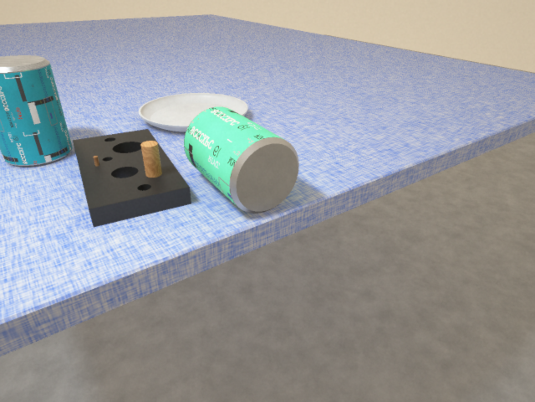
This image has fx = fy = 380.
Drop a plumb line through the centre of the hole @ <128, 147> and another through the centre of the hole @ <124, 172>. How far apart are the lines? 0.066 m.
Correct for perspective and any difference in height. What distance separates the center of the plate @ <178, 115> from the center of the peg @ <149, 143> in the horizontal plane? 0.228 m.
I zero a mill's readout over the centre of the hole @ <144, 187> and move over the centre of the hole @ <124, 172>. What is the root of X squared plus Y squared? 0.042 m.
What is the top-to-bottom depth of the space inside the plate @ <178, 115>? 0.013 m.
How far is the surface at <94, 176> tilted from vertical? 90°.
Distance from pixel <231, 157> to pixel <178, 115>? 0.296 m.
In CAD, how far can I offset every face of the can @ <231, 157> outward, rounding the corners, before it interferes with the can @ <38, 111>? 0.160 m.
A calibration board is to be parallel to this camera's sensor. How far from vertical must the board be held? 31°.
